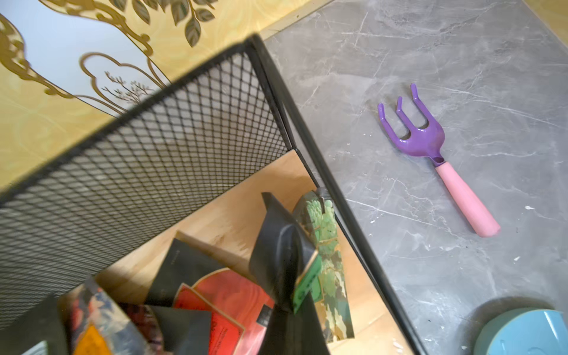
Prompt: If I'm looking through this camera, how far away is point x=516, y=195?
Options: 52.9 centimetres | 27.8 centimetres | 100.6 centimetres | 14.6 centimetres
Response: 27.8 centimetres

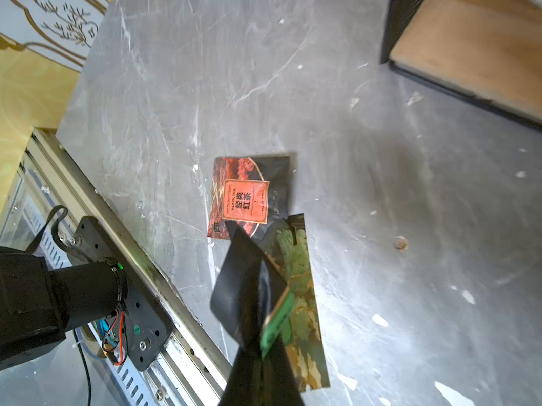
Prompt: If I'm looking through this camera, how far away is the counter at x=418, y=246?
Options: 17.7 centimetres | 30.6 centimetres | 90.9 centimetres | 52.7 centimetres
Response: 17.7 centimetres

